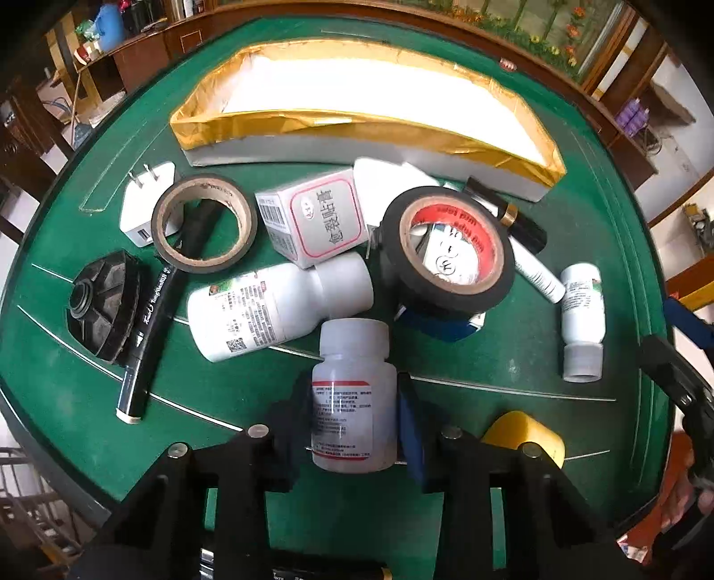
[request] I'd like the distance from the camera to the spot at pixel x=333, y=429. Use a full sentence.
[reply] The z-distance from the camera to the spot at pixel x=333, y=429 is 9.4 cm.
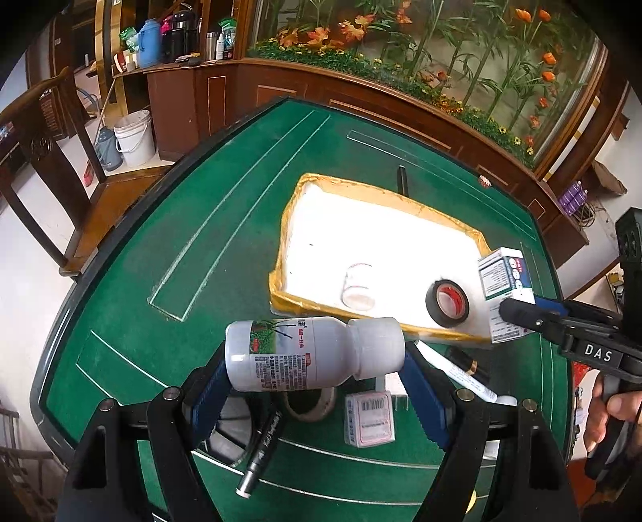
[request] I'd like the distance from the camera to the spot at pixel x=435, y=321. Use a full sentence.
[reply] The z-distance from the camera to the spot at pixel x=435, y=321 is 26.1 cm.
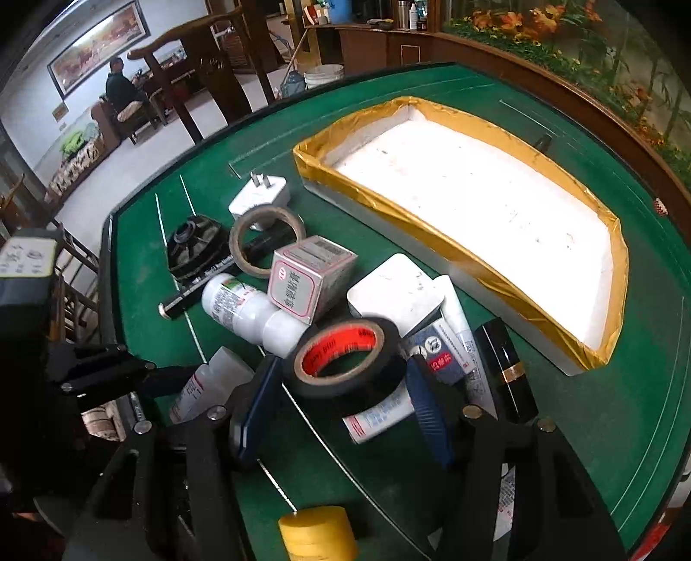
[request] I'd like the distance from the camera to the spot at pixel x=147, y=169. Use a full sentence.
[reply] The z-distance from the camera to the spot at pixel x=147, y=169 is 173.5 cm.
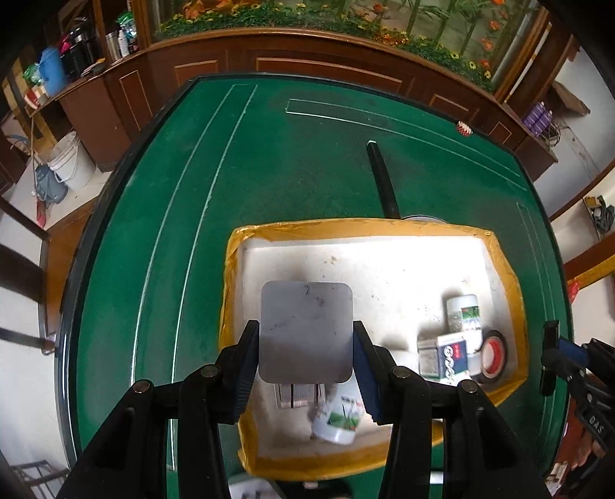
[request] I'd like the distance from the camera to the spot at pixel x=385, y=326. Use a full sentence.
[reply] The z-distance from the camera to the spot at pixel x=385, y=326 is 19.6 cm.
